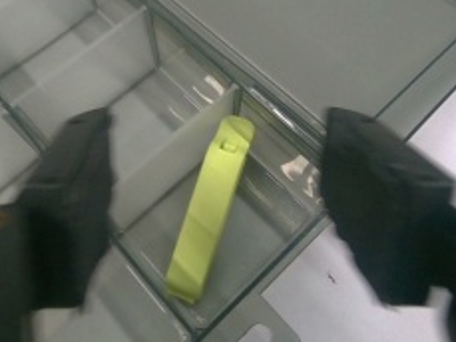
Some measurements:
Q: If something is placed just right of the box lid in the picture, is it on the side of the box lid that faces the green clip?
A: No.
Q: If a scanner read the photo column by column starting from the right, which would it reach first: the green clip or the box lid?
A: The box lid.
